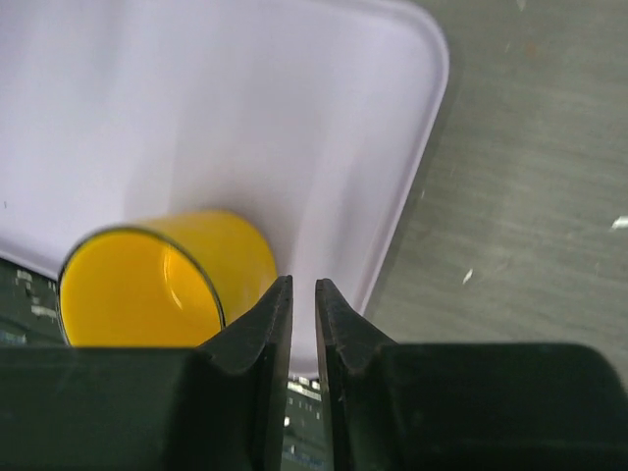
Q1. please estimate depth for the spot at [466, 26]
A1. around 0.196m

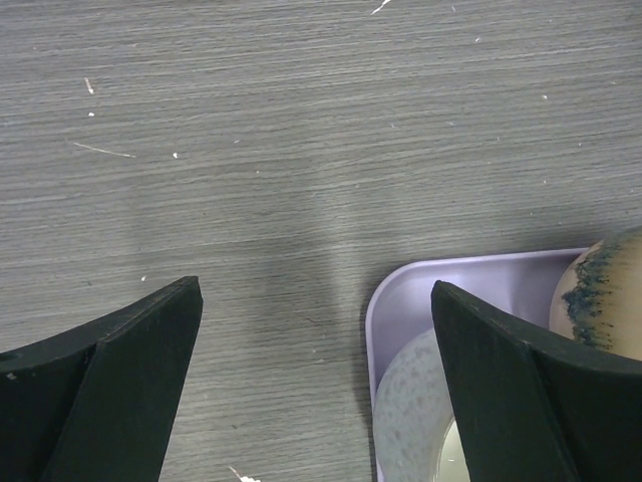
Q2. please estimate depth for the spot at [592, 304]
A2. around 0.167m

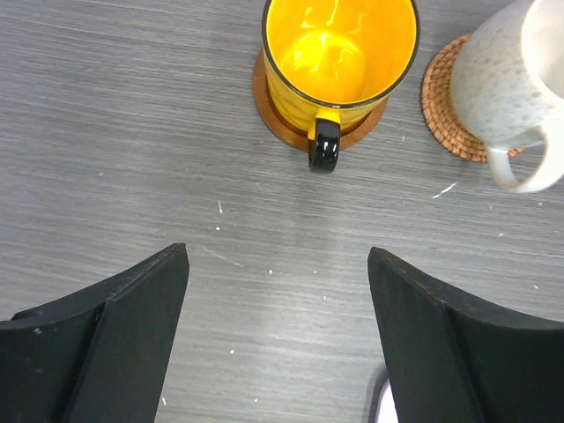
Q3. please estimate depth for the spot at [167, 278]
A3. around 0.121m

